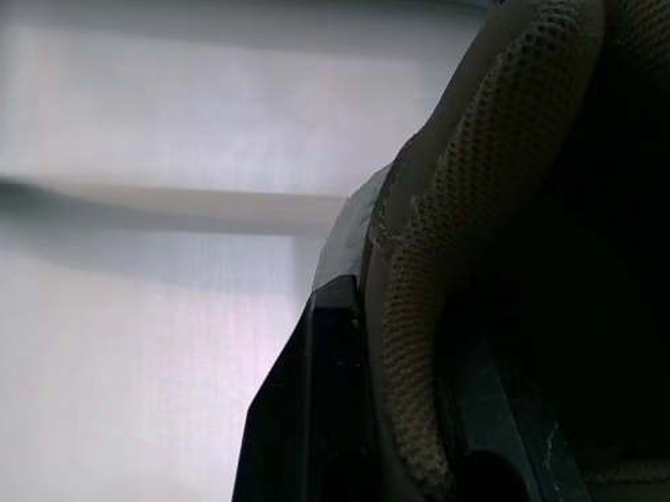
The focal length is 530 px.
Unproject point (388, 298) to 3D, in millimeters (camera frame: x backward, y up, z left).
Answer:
(-66, -6, -7)

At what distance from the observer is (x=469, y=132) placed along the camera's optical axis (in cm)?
6.2

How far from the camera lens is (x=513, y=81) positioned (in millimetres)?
60

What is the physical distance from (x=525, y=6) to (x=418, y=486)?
0.190 ft

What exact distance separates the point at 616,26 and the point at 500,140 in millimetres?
27

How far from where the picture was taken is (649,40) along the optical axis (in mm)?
70

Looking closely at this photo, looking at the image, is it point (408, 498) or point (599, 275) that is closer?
point (408, 498)

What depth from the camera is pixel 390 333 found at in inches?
2.55

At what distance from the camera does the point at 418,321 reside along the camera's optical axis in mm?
66

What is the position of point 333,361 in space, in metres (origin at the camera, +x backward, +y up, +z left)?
(-0.066, -0.014, 0.000)

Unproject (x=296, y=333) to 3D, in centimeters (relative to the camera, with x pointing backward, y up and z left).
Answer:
(-7.2, -1.1, 0.5)

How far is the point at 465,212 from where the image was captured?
6.4 cm

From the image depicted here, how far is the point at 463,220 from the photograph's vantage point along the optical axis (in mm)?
64

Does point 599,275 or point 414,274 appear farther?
point 599,275

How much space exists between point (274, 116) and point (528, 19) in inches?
30.22

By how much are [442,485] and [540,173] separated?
0.127ft

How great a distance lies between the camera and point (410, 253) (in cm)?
6.5

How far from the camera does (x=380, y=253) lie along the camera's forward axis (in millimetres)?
69
